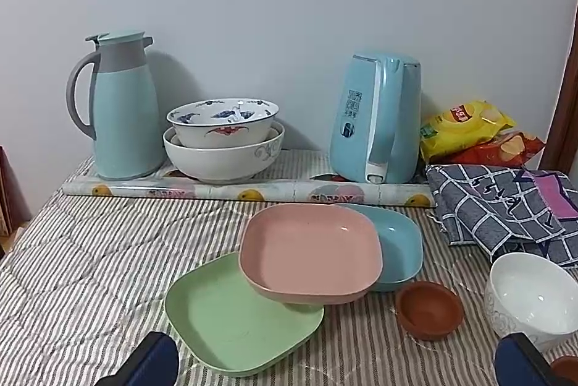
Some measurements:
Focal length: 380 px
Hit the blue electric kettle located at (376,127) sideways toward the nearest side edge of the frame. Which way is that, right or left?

Right

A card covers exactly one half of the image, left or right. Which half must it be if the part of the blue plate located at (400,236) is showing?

Left

